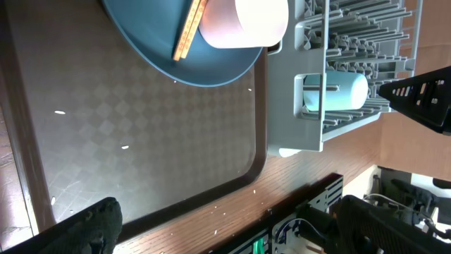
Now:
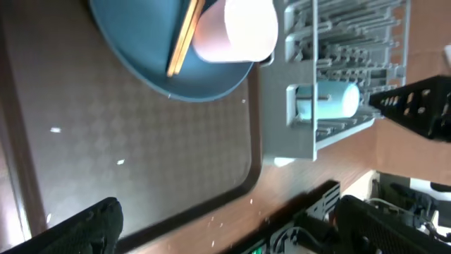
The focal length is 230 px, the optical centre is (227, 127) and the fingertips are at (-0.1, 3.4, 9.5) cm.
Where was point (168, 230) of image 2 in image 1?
[171, 217]
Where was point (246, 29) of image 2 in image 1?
[257, 13]
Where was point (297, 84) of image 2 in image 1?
[305, 73]
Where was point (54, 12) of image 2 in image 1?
out of view
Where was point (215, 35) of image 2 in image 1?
[224, 20]
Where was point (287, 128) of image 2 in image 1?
[294, 118]
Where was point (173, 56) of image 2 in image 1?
[180, 41]
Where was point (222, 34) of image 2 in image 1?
[232, 19]
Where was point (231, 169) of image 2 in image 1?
[235, 159]
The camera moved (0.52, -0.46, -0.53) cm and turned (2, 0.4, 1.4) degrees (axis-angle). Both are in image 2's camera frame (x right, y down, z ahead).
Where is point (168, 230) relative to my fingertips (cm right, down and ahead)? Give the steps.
Same point in image 1: (171, 217)
Lens distortion: small
Corrected for the turn = (171, 217) rotated by (-2, -0.4, -1.4) degrees = (171, 228)
Parallax in x = 171 − 168 = 3 px, too small to triangulate
Depth ≈ 28.2 cm
Right of the camera = (x − centre x) × depth / focal length = (168 − 227) × 28.2 / 230 = -7.2 cm
Down from the camera = (y − centre y) × depth / focal length = (230 − 127) × 28.2 / 230 = 12.6 cm
From the fingertips = (right, down, depth) − fingertips = (-7.2, 12.6, 28.2) − (-0.1, 3.4, 9.5) = (-7.1, 9.2, 18.7) cm
Between the fingers? no
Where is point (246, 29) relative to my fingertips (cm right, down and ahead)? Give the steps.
Same point in image 1: (257, 13)
Lens distortion: small
Corrected for the turn = (257, 13) rotated by (-2, -0.4, -1.4) degrees = (252, 22)
Parallax in y = 22 − 29 = -7 px, too small to triangulate
Depth ≈ 23.3 cm
Right of the camera = (x − centre x) × depth / focal length = (246 − 227) × 23.3 / 230 = 1.9 cm
Down from the camera = (y − centre y) × depth / focal length = (29 − 127) × 23.3 / 230 = -9.9 cm
From the fingertips = (right, down, depth) − fingertips = (1.9, -9.9, 23.3) − (-0.1, 3.4, 9.5) = (2.0, -13.3, 13.8) cm
Between the fingers? no
